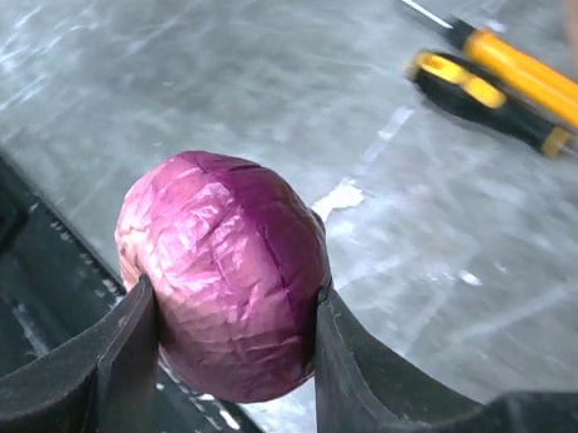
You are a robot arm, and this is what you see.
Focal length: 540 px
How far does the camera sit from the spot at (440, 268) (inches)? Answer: 11.2 in
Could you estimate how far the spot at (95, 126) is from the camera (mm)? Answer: 385 mm
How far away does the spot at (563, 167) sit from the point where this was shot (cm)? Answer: 27.8 cm
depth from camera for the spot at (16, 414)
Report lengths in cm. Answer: 5.9 cm
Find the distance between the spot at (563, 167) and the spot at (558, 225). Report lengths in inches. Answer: 1.2 in
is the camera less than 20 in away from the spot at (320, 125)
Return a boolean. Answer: True
